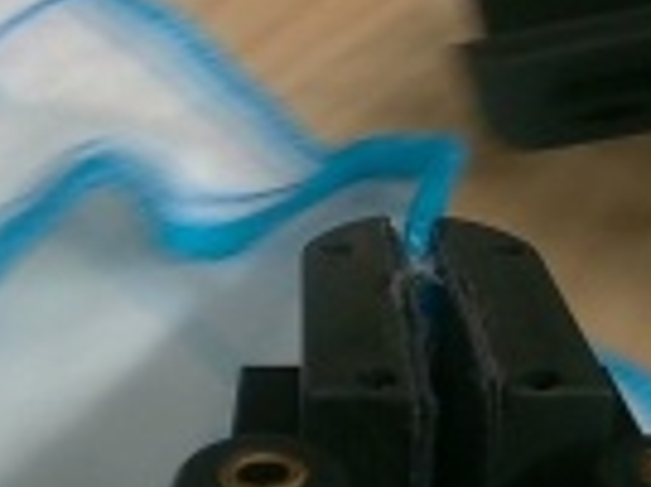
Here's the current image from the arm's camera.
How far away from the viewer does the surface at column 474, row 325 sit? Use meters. approximately 0.089 meters
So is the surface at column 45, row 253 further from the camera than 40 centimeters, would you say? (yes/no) no
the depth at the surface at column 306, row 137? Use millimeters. approximately 222 millimeters
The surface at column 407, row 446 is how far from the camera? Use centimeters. approximately 7.8 centimeters
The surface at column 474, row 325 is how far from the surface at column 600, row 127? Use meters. approximately 0.113 meters
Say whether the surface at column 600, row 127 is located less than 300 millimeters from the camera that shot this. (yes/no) yes
